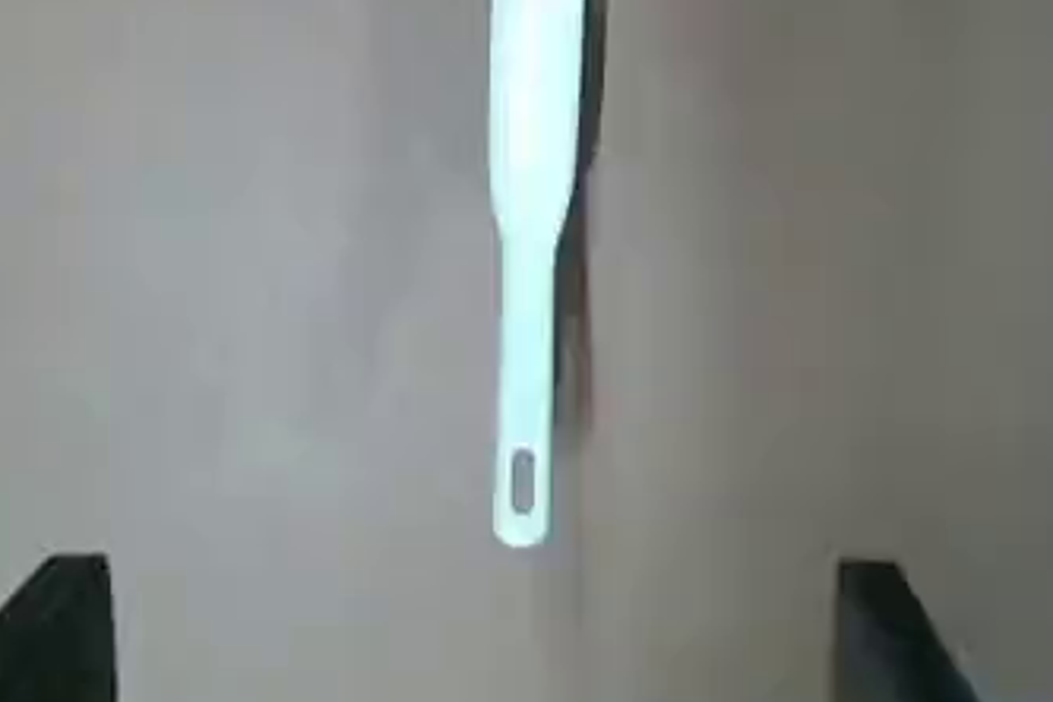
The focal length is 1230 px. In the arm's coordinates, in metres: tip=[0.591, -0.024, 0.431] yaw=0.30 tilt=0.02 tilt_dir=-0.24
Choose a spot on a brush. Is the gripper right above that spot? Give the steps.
Brush: pixel (532, 203)
Where the gripper would land: (525, 176)
Offset right in the picture ≈ 0.002 m
Offset up in the picture ≈ -0.012 m
Picture right, in the arm's axes = (cos(yaw), sin(yaw)) = (cos(0.30), sin(0.30)) = (0.955, 0.296)
Picture up, in the arm's axes = (-sin(yaw), cos(yaw)) = (-0.296, 0.955)
Move = offset right × picture right + offset up × picture up = 0.002 × (0.955, 0.296) + (-0.012) × (-0.296, 0.955) = (0.005, -0.011) m
New position = tip + move = (0.591, -0.024) + (0.005, -0.011) = (0.596, -0.035) m
Length of the move = √(0.005² + (-0.011)²) = 0.012 m
Lined up (within 0.02 m)? 0.012 < 0.02, so yes
